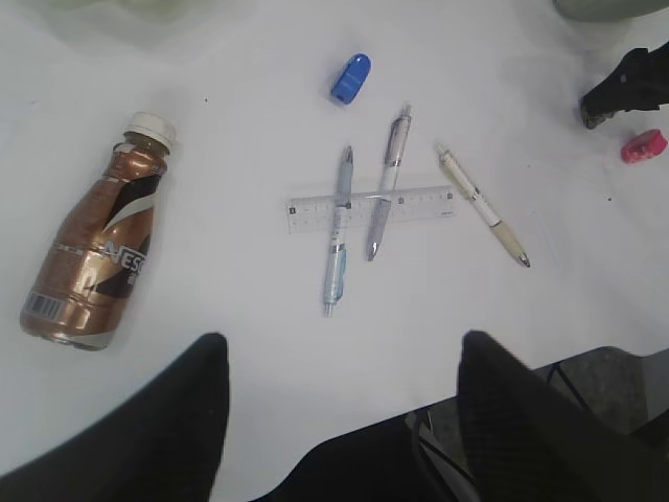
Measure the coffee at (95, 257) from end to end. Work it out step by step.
True size ~ 16.3 cm
Endpoints: (59, 343), (156, 115)
Size in the image = sqrt((156 - 59)**2 + (343 - 115)**2) = 248 px
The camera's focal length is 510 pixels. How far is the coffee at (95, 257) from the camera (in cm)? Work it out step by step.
Depth = focal length * true size / size in the image = 510 * 16.3 / 248 = 33.5 cm
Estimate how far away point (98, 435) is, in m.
0.077
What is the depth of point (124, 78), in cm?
40.0
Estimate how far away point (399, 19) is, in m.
0.485
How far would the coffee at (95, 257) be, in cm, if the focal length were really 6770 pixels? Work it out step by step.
Depth = focal length * true size / size in the image = 6770 * 16.3 / 248 = 445.0 cm
